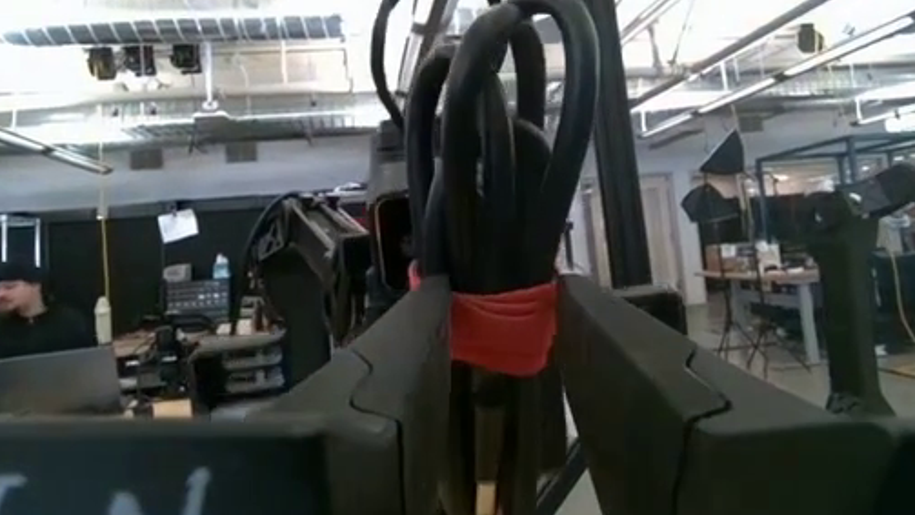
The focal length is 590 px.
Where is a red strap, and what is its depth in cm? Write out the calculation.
Position in the image: (504, 323)
Edges: (502, 293), (502, 372)
Size in pixels = 372 - 293 = 79 px
True size ~ 1.5 cm
Depth = focal length * true size / size in pixels = 590 * 1.5 / 79 = 11.2 cm
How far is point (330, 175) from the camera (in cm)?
517.5
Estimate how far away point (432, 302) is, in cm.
9.1
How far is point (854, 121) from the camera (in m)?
5.122
